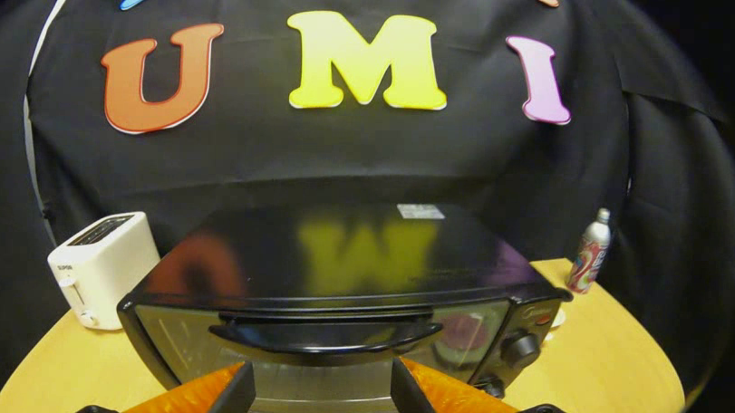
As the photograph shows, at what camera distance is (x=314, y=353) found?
125mm

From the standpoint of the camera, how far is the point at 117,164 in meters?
0.456

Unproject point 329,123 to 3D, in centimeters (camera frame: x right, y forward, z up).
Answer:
(-6.9, 54.2, 18.5)

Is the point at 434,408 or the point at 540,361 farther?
the point at 540,361

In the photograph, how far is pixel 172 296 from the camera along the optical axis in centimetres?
14.6

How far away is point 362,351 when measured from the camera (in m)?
0.130

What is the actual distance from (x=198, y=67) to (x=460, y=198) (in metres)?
0.641

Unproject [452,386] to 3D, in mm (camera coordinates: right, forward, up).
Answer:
(41, 100, -87)

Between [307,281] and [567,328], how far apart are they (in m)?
0.437

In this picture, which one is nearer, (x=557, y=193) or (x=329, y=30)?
(x=329, y=30)

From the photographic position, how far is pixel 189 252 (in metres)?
0.211

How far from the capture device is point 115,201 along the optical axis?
0.473 m

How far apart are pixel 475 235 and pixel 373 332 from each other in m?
0.161

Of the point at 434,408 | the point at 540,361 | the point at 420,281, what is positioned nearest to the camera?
the point at 434,408

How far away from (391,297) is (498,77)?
2.145ft

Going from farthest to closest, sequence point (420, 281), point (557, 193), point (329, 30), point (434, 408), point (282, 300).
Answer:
point (557, 193) > point (329, 30) > point (420, 281) > point (282, 300) > point (434, 408)

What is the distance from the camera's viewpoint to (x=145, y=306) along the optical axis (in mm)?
133

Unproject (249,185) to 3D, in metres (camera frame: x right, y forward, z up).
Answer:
(-0.229, 0.537, 0.053)

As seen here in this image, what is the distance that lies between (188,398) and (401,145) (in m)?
0.565

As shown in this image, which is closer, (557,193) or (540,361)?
(540,361)

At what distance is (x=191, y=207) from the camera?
0.522 m

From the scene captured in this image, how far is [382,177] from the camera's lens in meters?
0.579

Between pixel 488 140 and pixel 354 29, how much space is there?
392 millimetres
